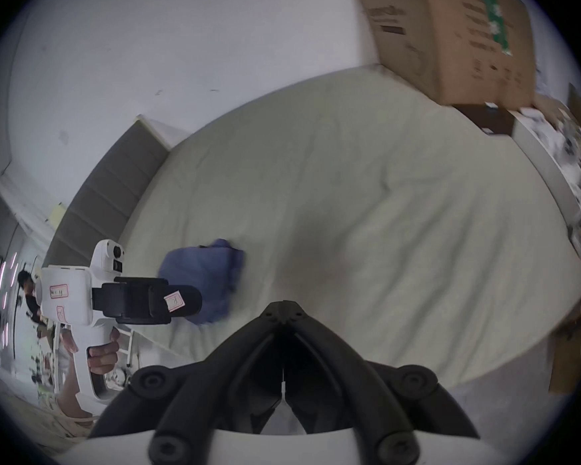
<question>Tell me how far into the scene the surface at (335,207) sits, measured from the camera.</question>
<answer>32.4 centimetres</answer>
<question>So how far away from us is the surface at (375,108) in this picture?</question>
<answer>43.6 centimetres</answer>
<question>Which is nearer in depth, the surface at (153,274) or the surface at (180,124)?</question>
<answer>the surface at (153,274)</answer>
<question>Which of the surface at (316,358) and the surface at (139,180) is the camera farther from?</question>
<answer>the surface at (139,180)</answer>
